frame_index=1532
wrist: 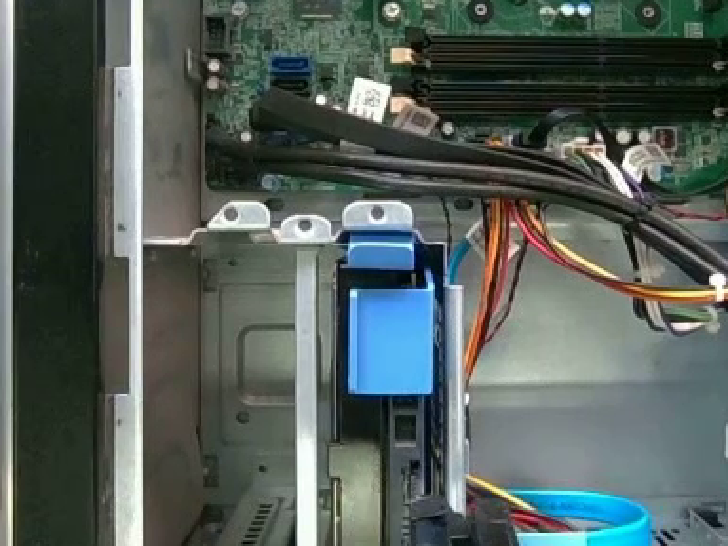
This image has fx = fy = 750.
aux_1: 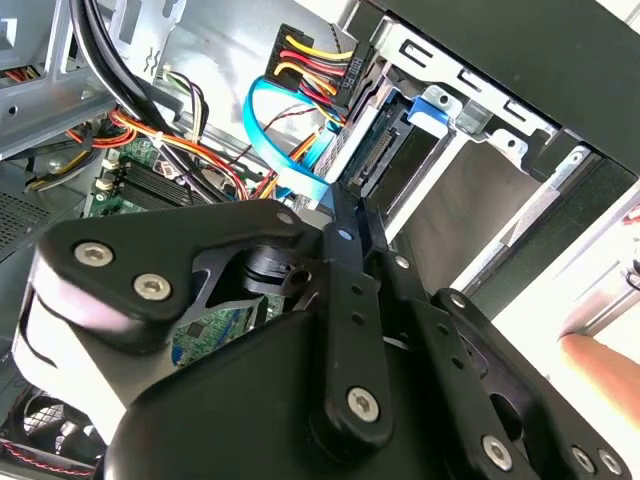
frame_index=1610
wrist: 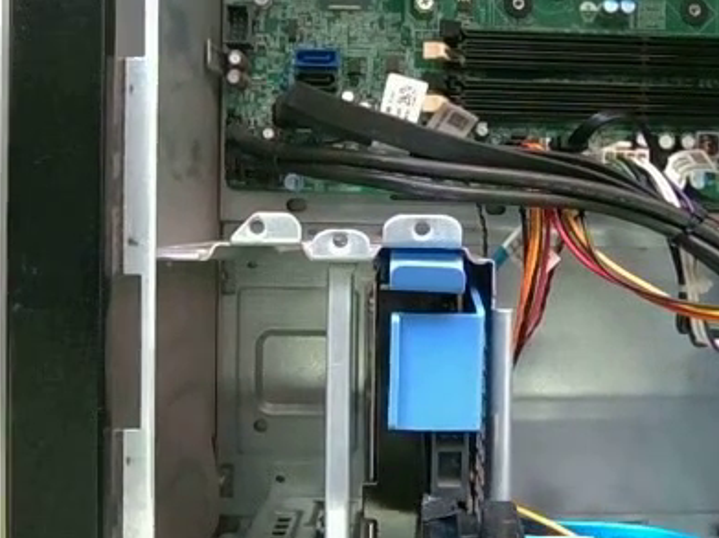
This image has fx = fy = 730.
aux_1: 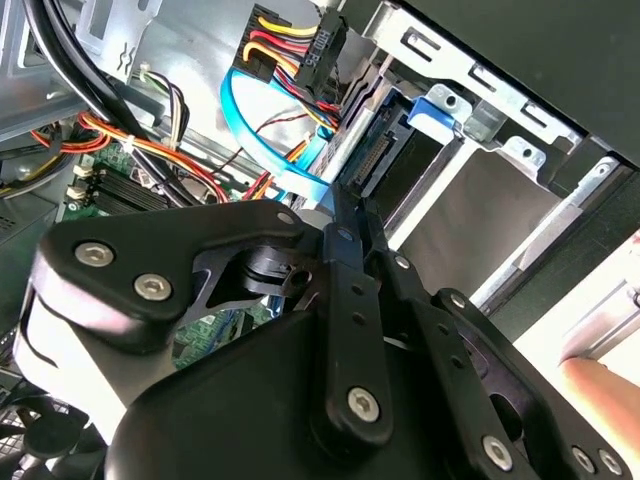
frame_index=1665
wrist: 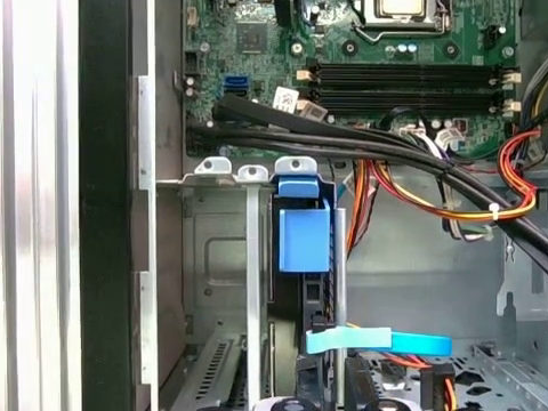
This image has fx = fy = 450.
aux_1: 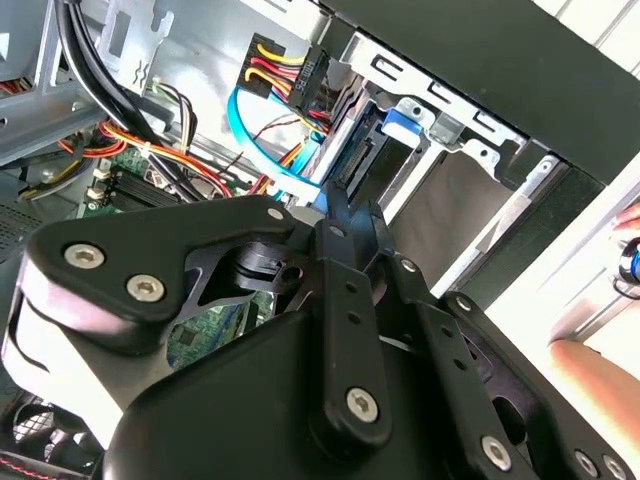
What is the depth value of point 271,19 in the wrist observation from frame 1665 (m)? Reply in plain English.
About 0.324m.
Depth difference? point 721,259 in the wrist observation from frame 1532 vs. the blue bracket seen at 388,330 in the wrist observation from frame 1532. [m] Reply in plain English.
Point 721,259 in the wrist observation from frame 1532 is 0.061m farther back.
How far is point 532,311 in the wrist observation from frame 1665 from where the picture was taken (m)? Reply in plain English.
Point 532,311 in the wrist observation from frame 1665 sits about 0.282m away.
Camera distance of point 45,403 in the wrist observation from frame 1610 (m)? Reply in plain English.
Approximately 0.148m.
